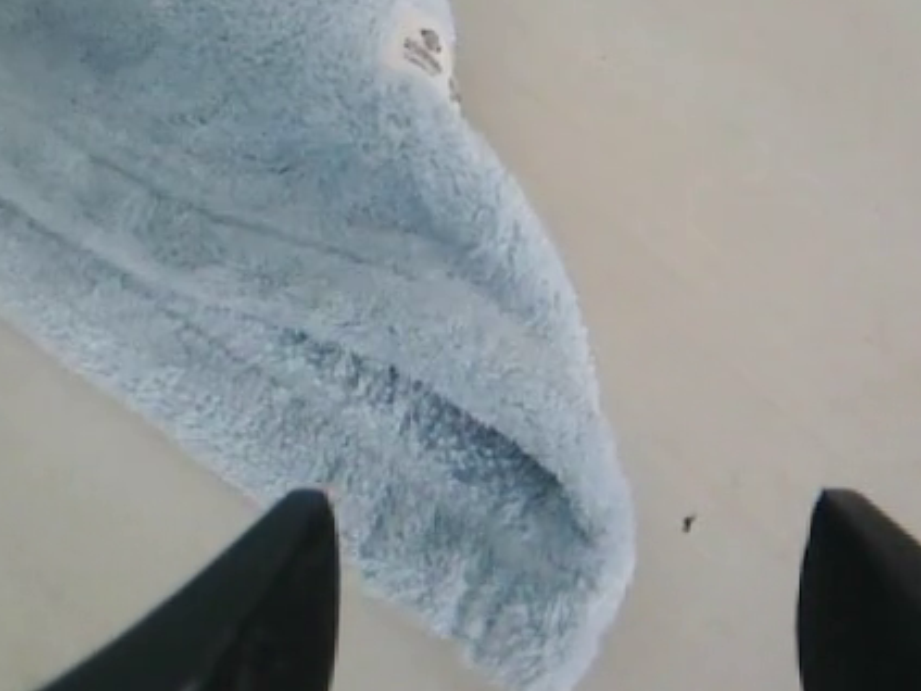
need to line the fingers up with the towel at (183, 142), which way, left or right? left
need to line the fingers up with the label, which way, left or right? left
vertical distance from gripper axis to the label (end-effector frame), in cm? up: 4.4cm
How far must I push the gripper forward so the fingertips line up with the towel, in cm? 10.0cm
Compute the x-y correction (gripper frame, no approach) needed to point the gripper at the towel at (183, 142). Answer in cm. left: 7.3cm, up: 2.6cm
